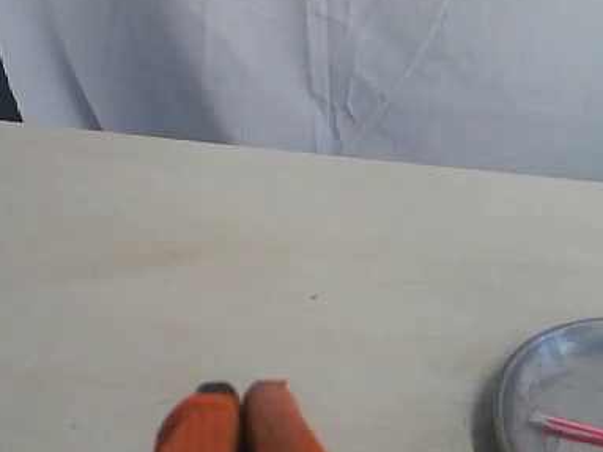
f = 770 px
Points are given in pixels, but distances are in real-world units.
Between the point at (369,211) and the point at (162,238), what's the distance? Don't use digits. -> Seventeen centimetres.
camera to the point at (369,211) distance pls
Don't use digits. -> Sixty-one centimetres.
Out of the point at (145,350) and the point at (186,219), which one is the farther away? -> The point at (186,219).
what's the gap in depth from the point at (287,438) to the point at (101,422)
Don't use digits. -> Twenty-seven centimetres.
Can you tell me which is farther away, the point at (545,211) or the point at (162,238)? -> The point at (545,211).
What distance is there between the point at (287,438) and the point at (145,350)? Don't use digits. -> Thirty-four centimetres.
